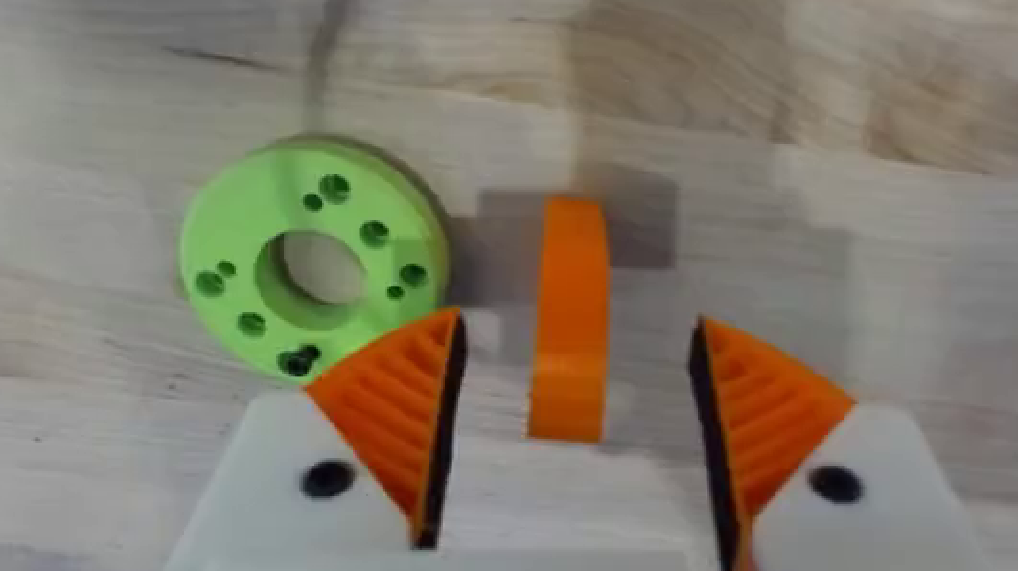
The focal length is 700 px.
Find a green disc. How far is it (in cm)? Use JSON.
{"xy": [311, 186], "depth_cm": 22.4}
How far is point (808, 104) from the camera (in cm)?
23.4
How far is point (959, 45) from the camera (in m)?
0.226
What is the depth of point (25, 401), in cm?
28.3
